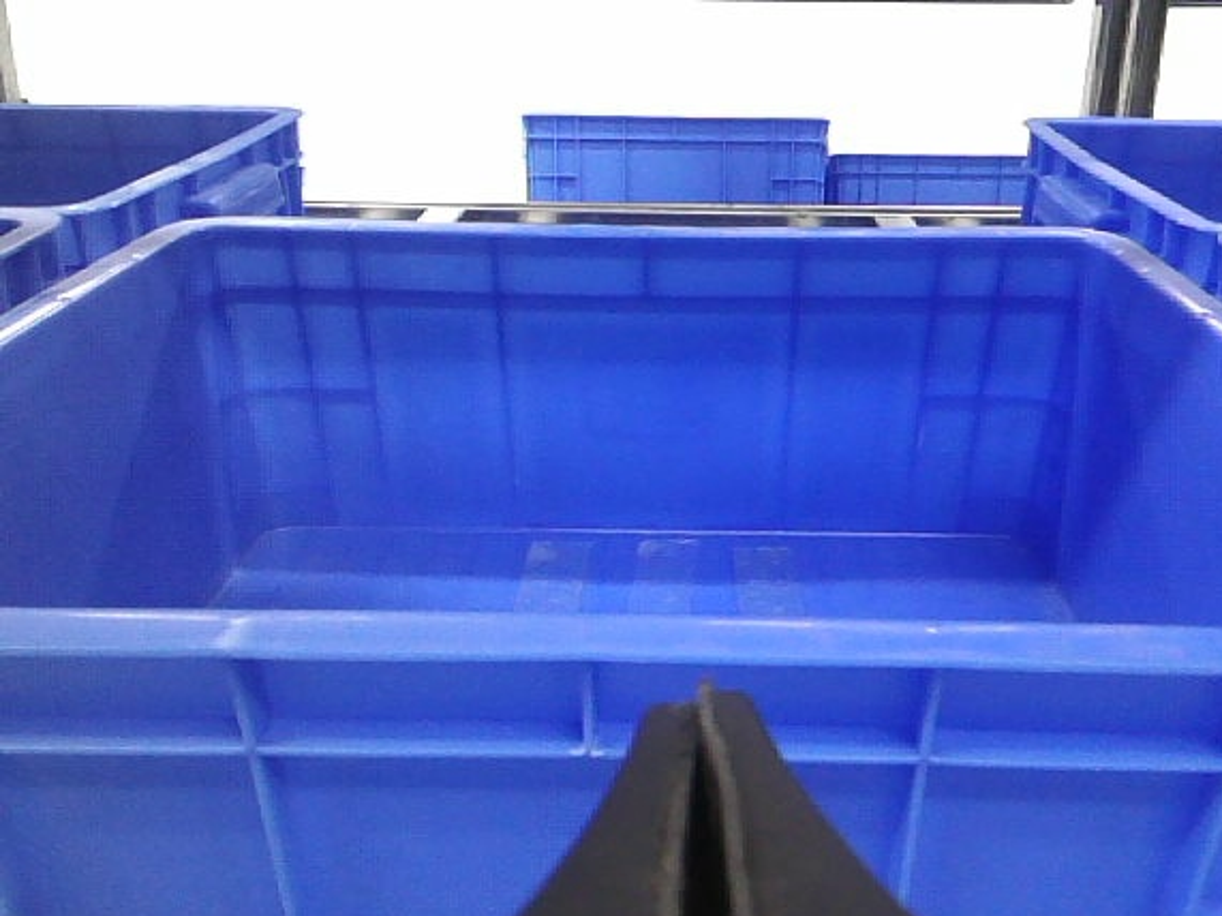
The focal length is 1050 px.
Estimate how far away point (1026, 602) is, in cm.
48.0
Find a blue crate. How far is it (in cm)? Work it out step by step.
Location: (583, 159)
Opposite edges: (527, 158), (824, 161)
Size in the image = √((824 - 527)² + (161 - 158)²) = 297 px
True size ≈ 38.4 cm
Depth = focal length · true size / size in the image = 1050 · 38.4 / 297 = 135.8 cm
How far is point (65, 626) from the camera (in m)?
0.199
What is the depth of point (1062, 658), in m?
0.197
